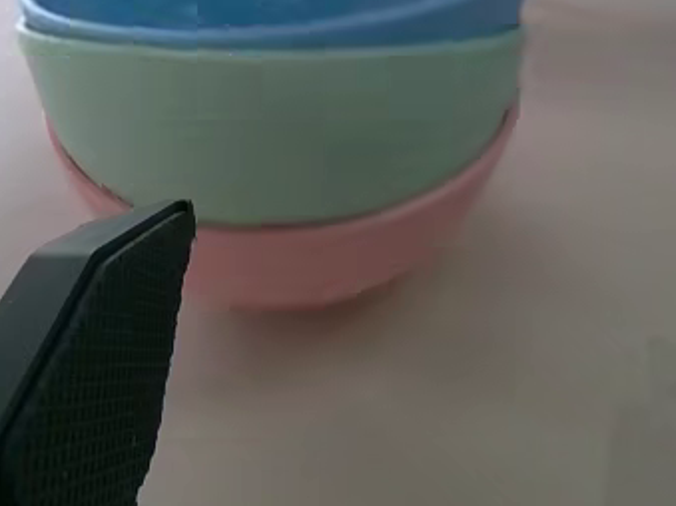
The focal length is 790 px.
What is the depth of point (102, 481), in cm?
7.1
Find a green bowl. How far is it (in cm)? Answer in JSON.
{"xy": [262, 136], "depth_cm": 15.2}
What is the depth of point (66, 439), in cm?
6.5
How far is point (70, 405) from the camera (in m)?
0.066
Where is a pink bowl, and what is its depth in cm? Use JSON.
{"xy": [280, 265], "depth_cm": 17.3}
